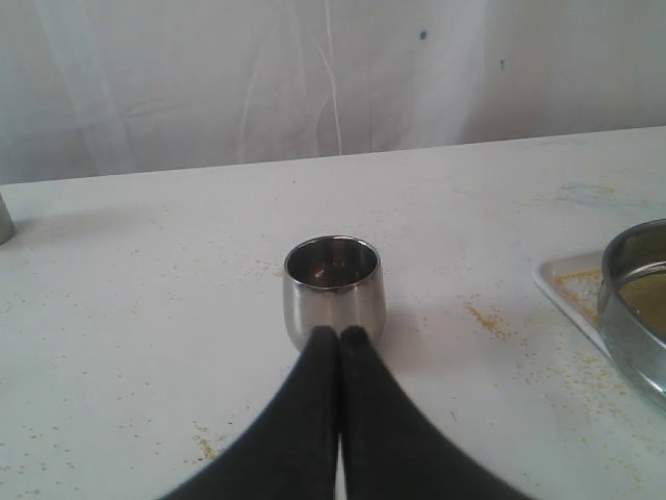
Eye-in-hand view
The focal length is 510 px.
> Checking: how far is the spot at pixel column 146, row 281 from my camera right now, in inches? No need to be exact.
19 inches
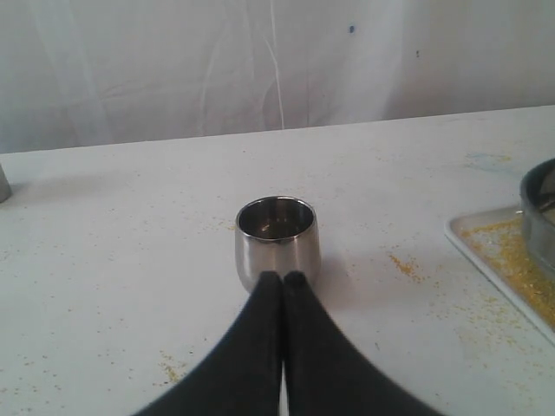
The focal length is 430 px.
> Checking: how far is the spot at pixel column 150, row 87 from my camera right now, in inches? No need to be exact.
29 inches
